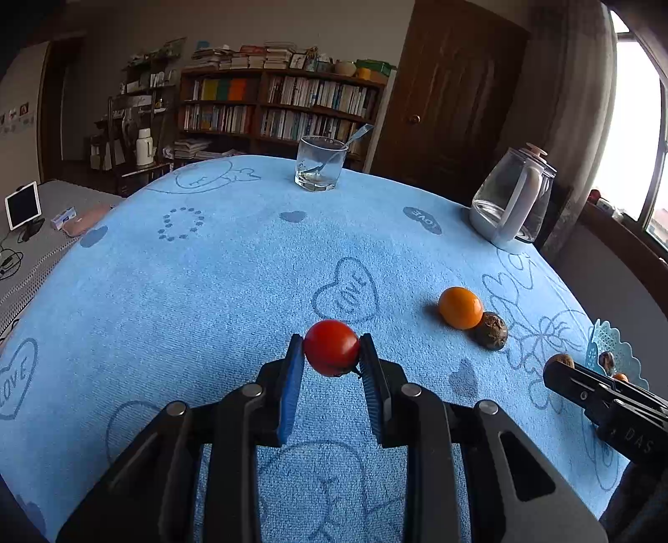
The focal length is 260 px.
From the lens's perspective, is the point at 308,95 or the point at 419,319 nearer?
the point at 419,319

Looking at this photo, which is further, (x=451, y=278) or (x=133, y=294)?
(x=451, y=278)

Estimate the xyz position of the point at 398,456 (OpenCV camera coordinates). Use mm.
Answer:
(40, 107, 121)

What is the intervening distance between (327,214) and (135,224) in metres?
0.229

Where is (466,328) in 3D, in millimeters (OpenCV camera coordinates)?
(123, 48, 206)

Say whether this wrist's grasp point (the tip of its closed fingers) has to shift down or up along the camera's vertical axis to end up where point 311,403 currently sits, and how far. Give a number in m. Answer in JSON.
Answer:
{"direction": "down", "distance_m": 0.041}

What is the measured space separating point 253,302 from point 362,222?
18.6 cm

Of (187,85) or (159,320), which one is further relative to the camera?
(187,85)

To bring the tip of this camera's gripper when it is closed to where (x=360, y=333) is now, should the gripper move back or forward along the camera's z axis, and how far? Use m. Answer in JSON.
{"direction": "forward", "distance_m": 0.059}

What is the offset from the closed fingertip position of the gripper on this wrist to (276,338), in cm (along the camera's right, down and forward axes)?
(-3.7, 0.8, 3.9)

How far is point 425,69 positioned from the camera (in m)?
1.232

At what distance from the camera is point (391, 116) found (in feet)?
4.897

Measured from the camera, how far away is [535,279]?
33.0cm

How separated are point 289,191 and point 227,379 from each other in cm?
28.0

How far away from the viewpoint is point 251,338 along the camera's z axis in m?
0.163

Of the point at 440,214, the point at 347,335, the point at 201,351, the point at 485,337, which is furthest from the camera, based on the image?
the point at 440,214

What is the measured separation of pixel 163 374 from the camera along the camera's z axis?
124 millimetres

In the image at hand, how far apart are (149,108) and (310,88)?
1.232m

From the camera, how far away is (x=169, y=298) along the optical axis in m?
0.165

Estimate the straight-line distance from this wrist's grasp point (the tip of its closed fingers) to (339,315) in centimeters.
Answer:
6.9

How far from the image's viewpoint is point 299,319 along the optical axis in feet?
0.611

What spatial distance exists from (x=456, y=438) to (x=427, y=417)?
0.016 meters

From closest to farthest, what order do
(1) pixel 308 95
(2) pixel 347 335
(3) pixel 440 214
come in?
(2) pixel 347 335 → (3) pixel 440 214 → (1) pixel 308 95

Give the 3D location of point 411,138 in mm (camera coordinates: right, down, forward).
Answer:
(555, -955, 1547)

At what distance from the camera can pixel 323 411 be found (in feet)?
0.448

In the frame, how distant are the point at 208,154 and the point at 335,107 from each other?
1061 mm

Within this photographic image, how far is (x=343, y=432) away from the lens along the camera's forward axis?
0.128m
